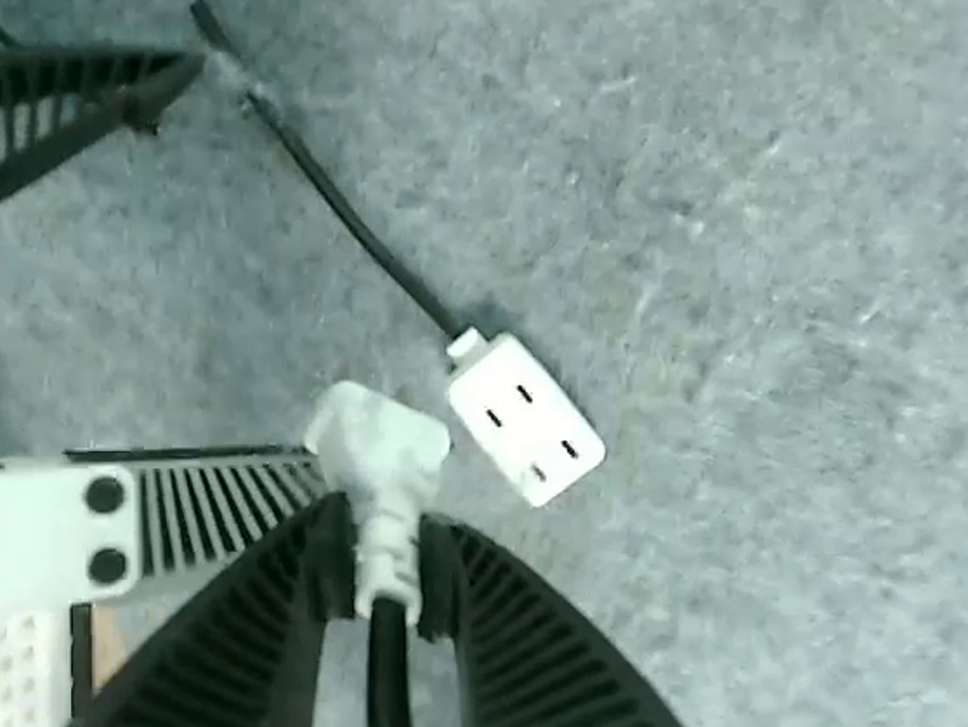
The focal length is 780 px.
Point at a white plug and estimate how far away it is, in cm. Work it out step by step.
Location: (503, 394)
Edges: (457, 338), (574, 483)
Size in pixels = sqrt((574 - 457)**2 + (483 - 338)**2) = 186 px
Real size ~ 5.9 cm
Distance from the camera = focal length * real size / size in pixels = 780 * 5.9 / 186 = 24.7 cm
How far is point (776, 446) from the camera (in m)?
0.251
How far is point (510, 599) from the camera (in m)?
0.106
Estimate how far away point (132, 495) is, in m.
0.124
